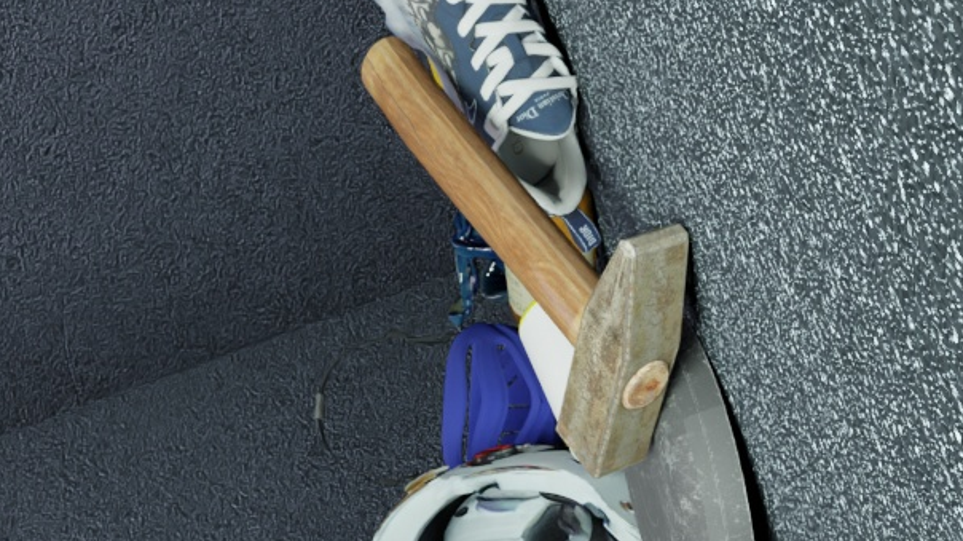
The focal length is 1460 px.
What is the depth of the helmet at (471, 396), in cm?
122.1
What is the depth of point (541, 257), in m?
0.81
